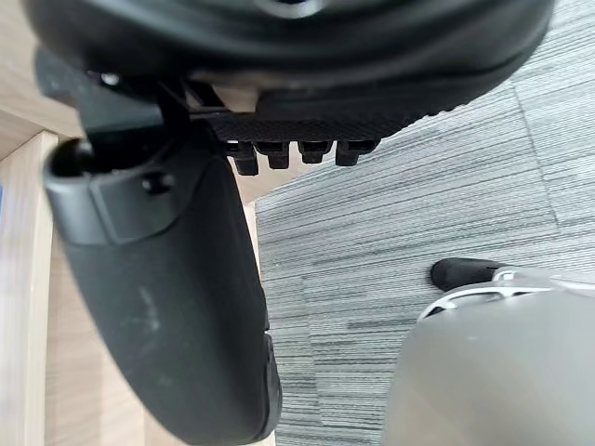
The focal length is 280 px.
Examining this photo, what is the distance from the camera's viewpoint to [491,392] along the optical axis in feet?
0.371

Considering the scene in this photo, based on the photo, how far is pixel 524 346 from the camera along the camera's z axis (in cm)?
13.0

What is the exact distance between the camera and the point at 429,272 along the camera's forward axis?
21.49 inches

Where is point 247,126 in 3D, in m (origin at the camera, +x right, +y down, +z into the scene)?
(-0.013, -0.024, 0.068)

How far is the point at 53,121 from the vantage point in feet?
1.155

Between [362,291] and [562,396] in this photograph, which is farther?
[362,291]

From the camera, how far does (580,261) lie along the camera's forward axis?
0.446 metres

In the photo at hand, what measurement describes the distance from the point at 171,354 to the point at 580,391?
0.457ft

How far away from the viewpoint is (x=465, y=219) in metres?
0.532

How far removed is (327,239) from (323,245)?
0.018 metres

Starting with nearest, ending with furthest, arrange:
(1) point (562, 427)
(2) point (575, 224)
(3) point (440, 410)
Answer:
(1) point (562, 427) → (3) point (440, 410) → (2) point (575, 224)

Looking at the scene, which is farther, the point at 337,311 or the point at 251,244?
the point at 337,311

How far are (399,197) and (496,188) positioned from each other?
17.2 cm

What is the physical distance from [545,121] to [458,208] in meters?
0.208

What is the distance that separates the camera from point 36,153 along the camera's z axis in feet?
1.139

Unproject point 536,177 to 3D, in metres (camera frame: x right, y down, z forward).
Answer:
(0.411, -0.086, 0.491)

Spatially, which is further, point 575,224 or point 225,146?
point 575,224

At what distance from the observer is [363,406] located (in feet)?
1.831

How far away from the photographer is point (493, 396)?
4.36 inches

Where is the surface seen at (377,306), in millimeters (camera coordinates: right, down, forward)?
(154, 166, 577)

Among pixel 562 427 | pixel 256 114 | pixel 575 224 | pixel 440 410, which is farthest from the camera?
pixel 575 224

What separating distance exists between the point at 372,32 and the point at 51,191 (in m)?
0.057

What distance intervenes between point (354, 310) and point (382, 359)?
10.5cm
